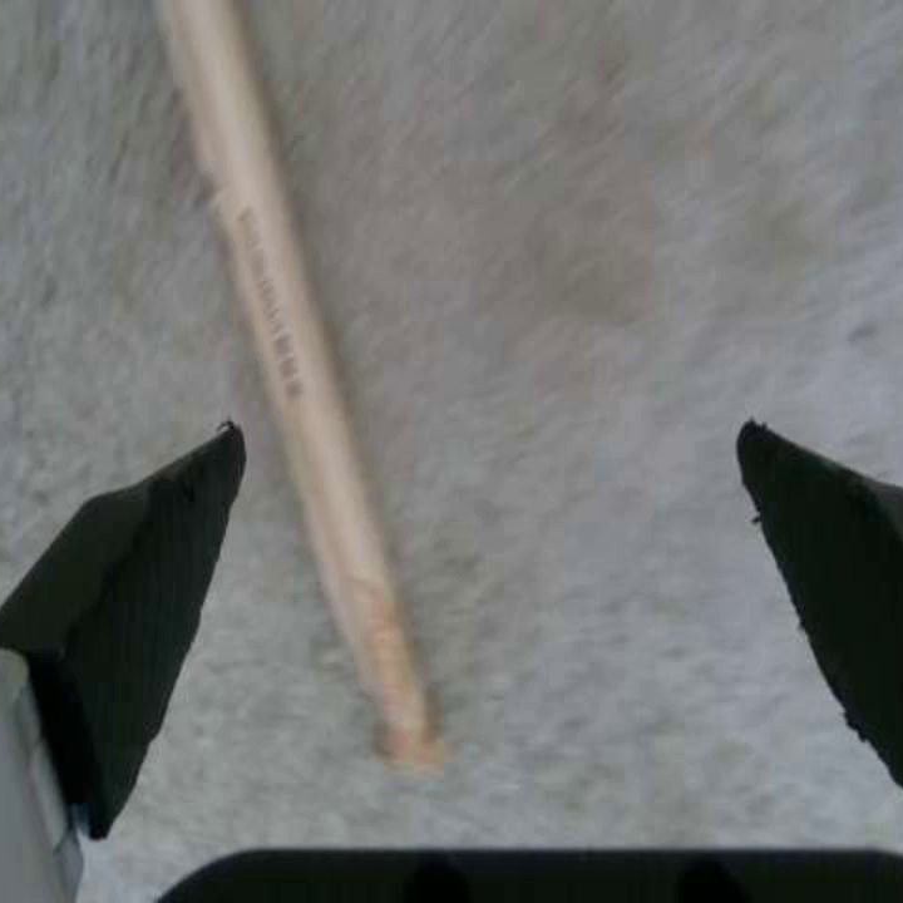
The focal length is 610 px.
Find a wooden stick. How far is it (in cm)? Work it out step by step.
Pixel: (207, 45)
Opposite edges: (269, 389), (333, 370)
Size in pixels = sqrt((333 - 269)^2 + (389 - 370)^2) = 67 px
Actual size ≈ 1.7 cm
Depth = focal length * actual size / size in pixels = 610 * 1.7 / 67 = 15.5 cm
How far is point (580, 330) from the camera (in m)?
0.179
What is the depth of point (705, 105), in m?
0.171
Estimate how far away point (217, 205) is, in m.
0.154
